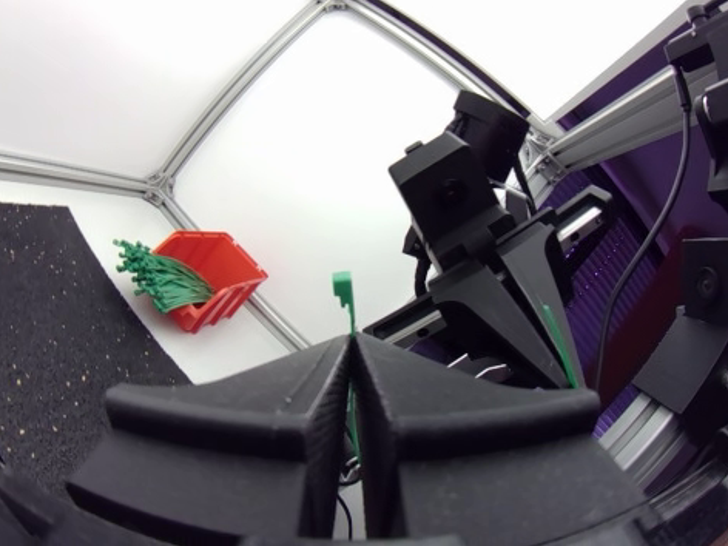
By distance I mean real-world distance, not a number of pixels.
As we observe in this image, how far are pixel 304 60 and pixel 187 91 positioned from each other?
31.3 cm

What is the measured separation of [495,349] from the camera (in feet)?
0.493

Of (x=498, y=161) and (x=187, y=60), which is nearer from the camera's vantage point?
(x=498, y=161)

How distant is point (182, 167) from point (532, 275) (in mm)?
948

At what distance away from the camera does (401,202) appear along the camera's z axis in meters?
0.797

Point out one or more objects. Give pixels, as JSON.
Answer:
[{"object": "red box", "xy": [224, 283]}]

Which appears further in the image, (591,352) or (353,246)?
(591,352)

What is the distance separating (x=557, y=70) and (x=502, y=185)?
475 mm

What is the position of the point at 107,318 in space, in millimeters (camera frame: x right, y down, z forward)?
(-367, 74, 403)

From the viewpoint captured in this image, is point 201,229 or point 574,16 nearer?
point 574,16

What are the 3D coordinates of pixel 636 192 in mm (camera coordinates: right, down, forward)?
(2094, -564, 2030)

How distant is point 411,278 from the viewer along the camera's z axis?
815 mm

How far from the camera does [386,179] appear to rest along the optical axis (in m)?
0.795

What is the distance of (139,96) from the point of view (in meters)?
0.568

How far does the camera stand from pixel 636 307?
6.147ft

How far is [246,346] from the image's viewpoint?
0.687m

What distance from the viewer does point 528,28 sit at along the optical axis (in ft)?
1.504
